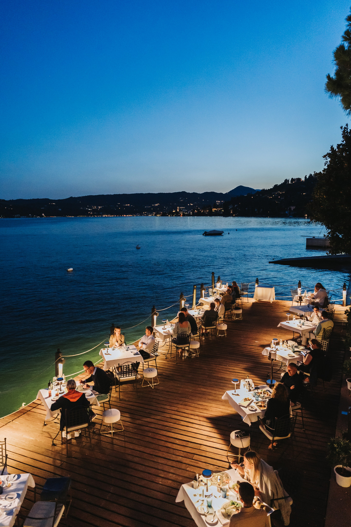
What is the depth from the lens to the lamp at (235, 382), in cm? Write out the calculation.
Opposite edges: (238, 379), (234, 393)
Physical size parallel to the image plane ≈ 28.6 cm
Size in pixels = sqrt((238 - 234)^2 + (393 - 379)^2) = 15 px
Focal length ≈ 350 px
Depth = focal length * physical size / size in pixels = 350 * 28.6 / 15 = 667.3 cm
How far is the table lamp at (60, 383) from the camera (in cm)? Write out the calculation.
Opposite edges: (59, 377), (62, 393)
Physical size parallel to the image plane ≈ 31.4 cm
Size in pixels = sqrt((62 - 59)^2 + (393 - 377)^2) = 16 px
Depth = focal length * physical size / size in pixels = 350 * 31.4 / 16 = 686.9 cm
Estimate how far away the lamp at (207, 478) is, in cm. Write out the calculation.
Opposite edges: (203, 470), (208, 491)
Physical size parallel to the image plane ≈ 25.1 cm
Size in pixels = sqrt((208 - 203)^2 + (491 - 470)^2) = 22 px
Depth = focal length * physical size / size in pixels = 350 * 25.1 / 22 = 399.3 cm
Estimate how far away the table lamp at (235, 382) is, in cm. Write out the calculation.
Opposite edges: (238, 379), (234, 393)
Physical size parallel to the image plane ≈ 28.5 cm
Size in pixels = sqrt((238 - 234)^2 + (393 - 379)^2) = 15 px
Depth = focal length * physical size / size in pixels = 350 * 28.5 / 15 = 665.0 cm
